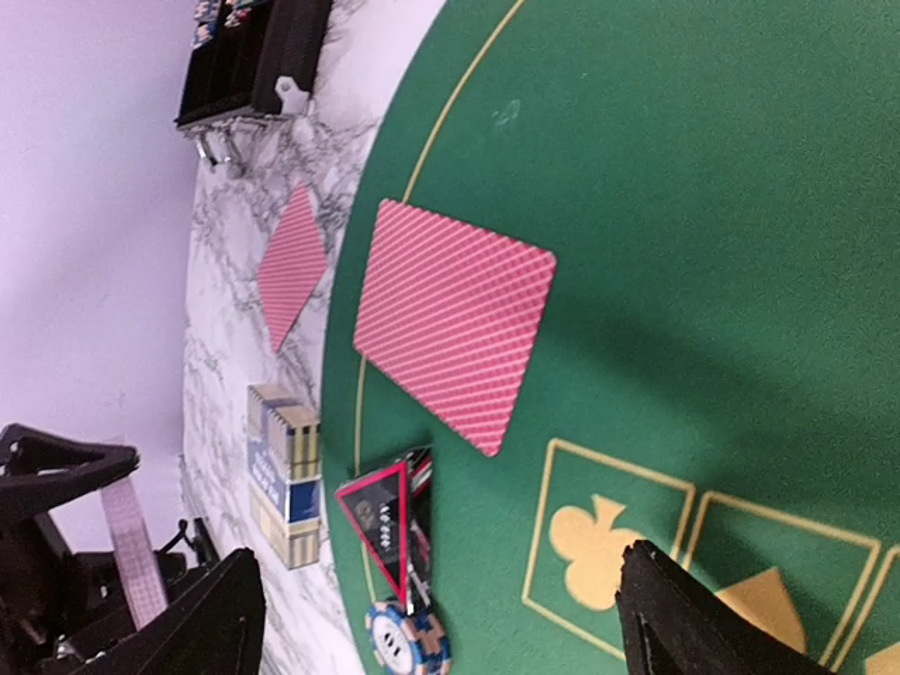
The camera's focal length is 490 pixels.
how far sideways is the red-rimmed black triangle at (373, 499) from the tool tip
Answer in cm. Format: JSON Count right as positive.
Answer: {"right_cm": -2.6}
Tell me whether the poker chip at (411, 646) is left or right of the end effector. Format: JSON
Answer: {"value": "left"}
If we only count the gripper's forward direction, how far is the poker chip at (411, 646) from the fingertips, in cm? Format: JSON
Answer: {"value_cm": 2.9}
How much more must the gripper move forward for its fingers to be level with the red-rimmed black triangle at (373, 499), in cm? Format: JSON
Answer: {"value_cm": 7.2}
